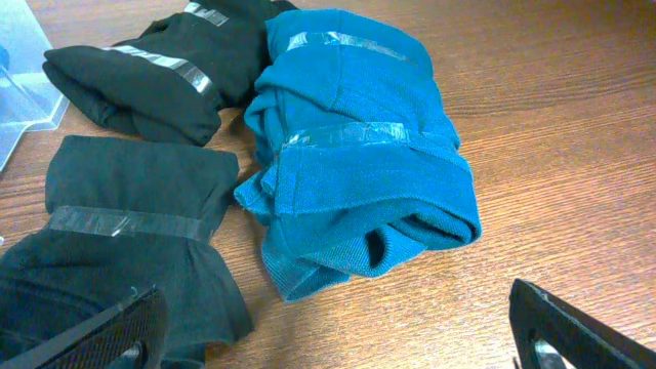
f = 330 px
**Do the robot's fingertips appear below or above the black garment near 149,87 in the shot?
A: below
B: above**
A

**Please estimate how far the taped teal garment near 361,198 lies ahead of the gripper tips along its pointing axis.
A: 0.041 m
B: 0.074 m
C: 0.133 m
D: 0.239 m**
B

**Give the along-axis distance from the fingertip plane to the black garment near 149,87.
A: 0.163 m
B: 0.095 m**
A

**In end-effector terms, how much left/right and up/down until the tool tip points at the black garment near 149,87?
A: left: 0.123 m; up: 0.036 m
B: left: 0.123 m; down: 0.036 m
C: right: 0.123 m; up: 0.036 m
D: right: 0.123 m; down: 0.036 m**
A

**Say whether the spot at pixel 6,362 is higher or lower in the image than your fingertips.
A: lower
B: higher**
A

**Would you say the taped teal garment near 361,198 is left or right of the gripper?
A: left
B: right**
B

